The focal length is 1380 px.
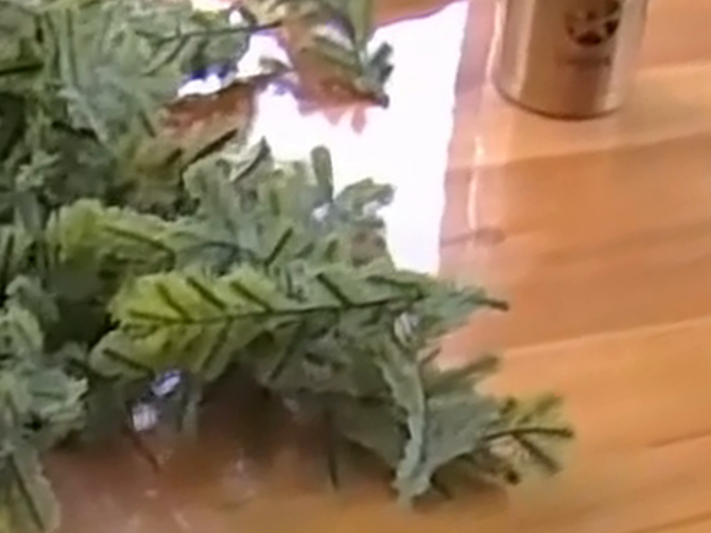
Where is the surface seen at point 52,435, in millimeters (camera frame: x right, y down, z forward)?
(-101, 56, 458)

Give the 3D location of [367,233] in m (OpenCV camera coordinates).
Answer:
(0.005, -0.014, 0.604)

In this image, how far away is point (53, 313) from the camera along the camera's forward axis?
1.506 feet

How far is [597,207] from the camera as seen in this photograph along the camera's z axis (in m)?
0.71

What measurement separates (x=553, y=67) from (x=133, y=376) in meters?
0.31

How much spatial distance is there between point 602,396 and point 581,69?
207 millimetres

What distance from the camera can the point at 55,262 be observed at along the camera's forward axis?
475 millimetres

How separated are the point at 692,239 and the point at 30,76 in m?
0.32

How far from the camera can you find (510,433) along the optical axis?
485 mm

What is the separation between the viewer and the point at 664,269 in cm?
66.8

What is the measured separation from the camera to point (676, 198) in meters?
0.67

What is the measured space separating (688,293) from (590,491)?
209mm

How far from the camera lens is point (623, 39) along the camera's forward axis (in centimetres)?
68.6

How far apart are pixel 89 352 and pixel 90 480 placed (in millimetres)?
42

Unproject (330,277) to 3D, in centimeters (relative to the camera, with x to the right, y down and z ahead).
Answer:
(-0.8, 0.4, 45.6)

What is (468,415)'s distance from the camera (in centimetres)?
46.9

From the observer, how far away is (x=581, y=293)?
0.71 metres
